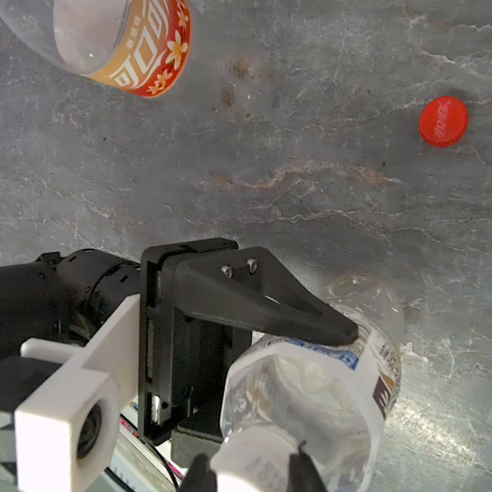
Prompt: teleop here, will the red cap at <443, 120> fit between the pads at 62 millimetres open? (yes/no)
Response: yes

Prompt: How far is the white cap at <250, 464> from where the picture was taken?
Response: 9.9 centimetres.

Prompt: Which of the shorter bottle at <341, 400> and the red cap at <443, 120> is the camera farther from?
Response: The more distant is the red cap.

